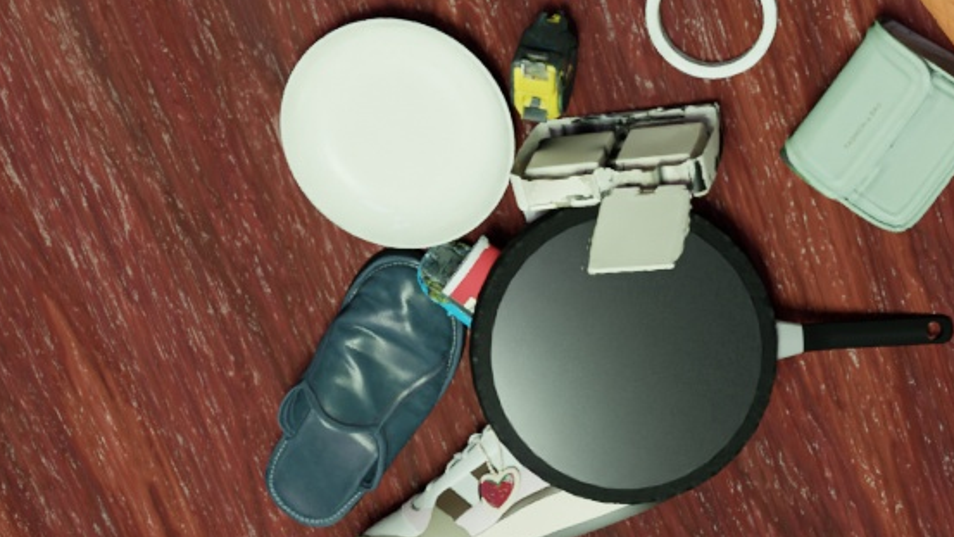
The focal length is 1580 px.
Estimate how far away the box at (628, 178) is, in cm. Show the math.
Opposite edges: (511, 177), (715, 177)
Actual size across the line of sight ≈ 14.2 cm
Apparent size = 715 − 511 = 204 px
Distance from the camera = focal length × actual size / apparent size = 1580 × 14.2 / 204 = 110.0 cm
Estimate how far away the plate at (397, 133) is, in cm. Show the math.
Opposite edges: (277, 132), (515, 132)
Actual size across the line of sight ≈ 18.0 cm
Apparent size = 515 − 277 = 238 px
Distance from the camera = focal length × actual size / apparent size = 1580 × 18.0 / 238 = 119.5 cm
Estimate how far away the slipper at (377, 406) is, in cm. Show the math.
Opposite edges: (422, 251), (274, 503)
Actual size across the line of sight ≈ 23.1 cm
Apparent size = √((422 − 274)² + (503 − 251)²) = 292 px
Distance from the camera = focal length × actual size / apparent size = 1580 × 23.1 / 292 = 125.0 cm
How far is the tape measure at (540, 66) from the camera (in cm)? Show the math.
Opposite edges: (547, 10), (540, 122)
Actual size across the line of sight ≈ 8.0 cm
Apparent size = √((547 − 540)² + (122 − 10)²) = 112 px
Distance from the camera = focal length × actual size / apparent size = 1580 × 8.0 / 112 = 112.9 cm
